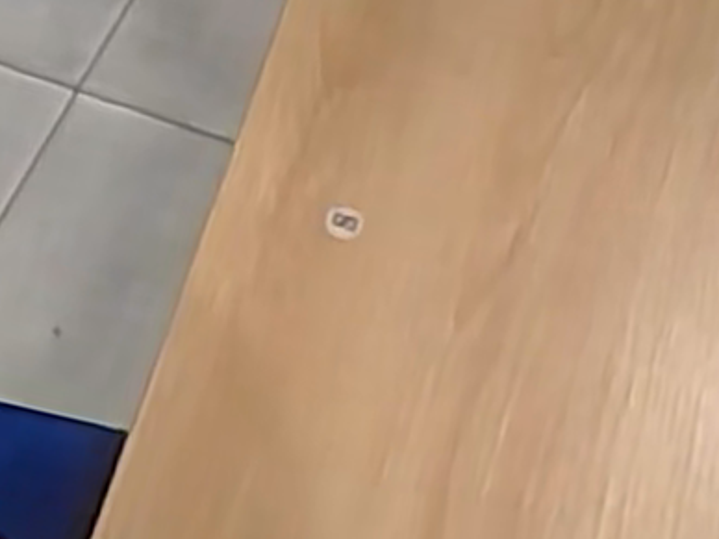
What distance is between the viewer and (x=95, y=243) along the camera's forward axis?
1.397 m

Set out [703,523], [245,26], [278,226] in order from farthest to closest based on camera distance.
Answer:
1. [245,26]
2. [278,226]
3. [703,523]

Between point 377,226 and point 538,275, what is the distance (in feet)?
0.161

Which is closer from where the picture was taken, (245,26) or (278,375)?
(278,375)

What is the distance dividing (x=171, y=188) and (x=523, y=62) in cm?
93.9

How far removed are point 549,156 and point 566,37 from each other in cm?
4.8

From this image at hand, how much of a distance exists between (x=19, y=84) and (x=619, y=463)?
109.3 cm

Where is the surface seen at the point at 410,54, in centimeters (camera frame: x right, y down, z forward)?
(1.6, -6.9, 46.2)

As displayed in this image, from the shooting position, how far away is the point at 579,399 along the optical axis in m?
0.405

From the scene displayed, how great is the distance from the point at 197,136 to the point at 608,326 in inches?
38.37

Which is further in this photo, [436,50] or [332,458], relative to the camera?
[436,50]

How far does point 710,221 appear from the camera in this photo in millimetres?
434

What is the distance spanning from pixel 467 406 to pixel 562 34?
0.439 ft

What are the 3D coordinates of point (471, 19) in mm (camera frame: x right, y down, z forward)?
(36, -81, 467)

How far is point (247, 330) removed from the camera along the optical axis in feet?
1.352

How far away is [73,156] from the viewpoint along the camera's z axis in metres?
1.378

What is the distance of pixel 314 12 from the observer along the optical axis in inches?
18.37

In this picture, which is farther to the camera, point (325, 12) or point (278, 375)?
point (325, 12)

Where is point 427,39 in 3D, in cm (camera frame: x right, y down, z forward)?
(2.2, -7.4, 46.4)

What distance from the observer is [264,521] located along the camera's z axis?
38.5cm

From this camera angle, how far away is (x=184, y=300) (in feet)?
1.360

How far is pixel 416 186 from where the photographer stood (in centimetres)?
43.3

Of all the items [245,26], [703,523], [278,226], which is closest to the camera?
[703,523]
